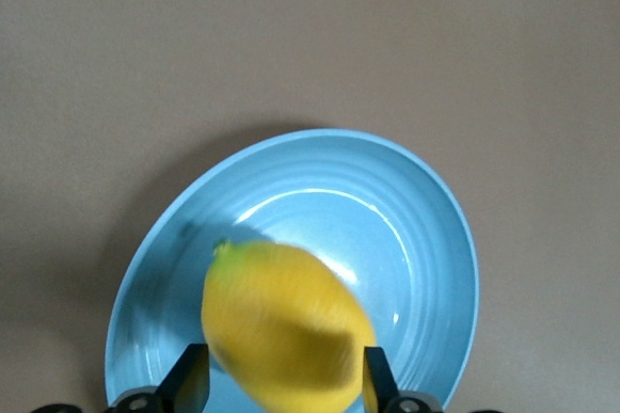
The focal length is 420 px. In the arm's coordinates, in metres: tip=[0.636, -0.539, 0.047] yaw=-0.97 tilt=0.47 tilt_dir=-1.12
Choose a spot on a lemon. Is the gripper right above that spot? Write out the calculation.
Lemon: pixel (285, 328)
Where the gripper would land: (285, 377)
Offset right in the image ≈ -0.003 m
Offset up in the image ≈ 0.025 m
Image right, in the arm's axes = (cos(yaw), sin(yaw)) = (cos(-0.97), sin(-0.97)) = (0.565, -0.825)
Image up, in the arm's axes = (-sin(yaw), cos(yaw)) = (0.825, 0.565)
Move = offset right × image right + offset up × image up = -0.003 × (0.565, -0.825) + 0.025 × (0.825, 0.565) = (0.019, 0.017) m
Goal = tip + move = (0.636, -0.539) + (0.019, 0.017) = (0.655, -0.522) m
Length of the move = √(0.019² + 0.017²) = 0.025 m
Lined up (within 0.02 m)? 0.025 ≥ 0.02, so no
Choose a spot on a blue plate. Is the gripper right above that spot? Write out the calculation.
Blue plate: pixel (347, 195)
Where the gripper would land: (285, 377)
Offset right in the image ≈ 0.055 m
Offset up in the image ≈ 0.066 m
Image right, in the arm's axes = (cos(yaw), sin(yaw)) = (cos(-0.97), sin(-0.97)) = (0.565, -0.825)
Image up, in the arm's axes = (-sin(yaw), cos(yaw)) = (0.825, 0.565)
Move = offset right × image right + offset up × image up = 0.055 × (0.565, -0.825) + 0.066 × (0.825, 0.565) = (0.086, -0.008) m
Goal = tip + move = (0.636, -0.539) + (0.086, -0.008) = (0.722, -0.547) m
Length of the move = √(0.086² + (-0.008)²) = 0.086 m
Lined up (within 0.02 m)? 0.086 ≥ 0.02, so no
